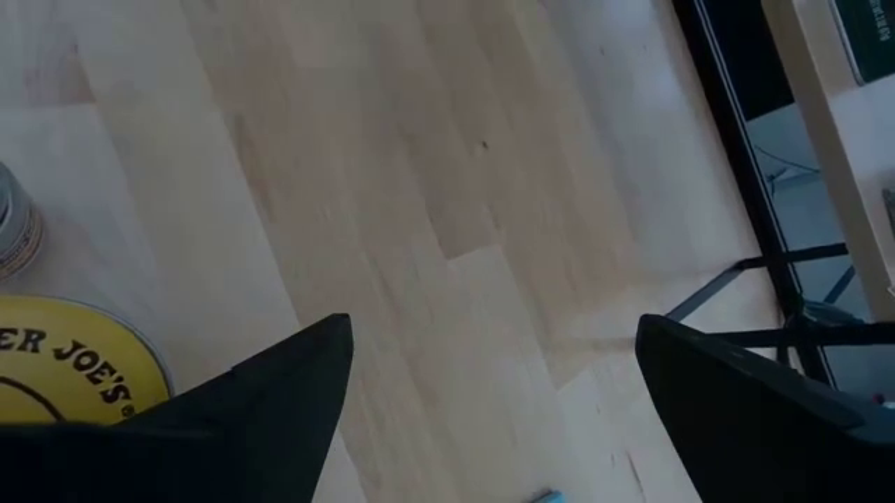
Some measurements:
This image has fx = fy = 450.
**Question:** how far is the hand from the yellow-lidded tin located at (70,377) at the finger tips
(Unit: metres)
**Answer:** Straight-line range from the fingertips to the yellow-lidded tin located at (70,377): 0.083 m.

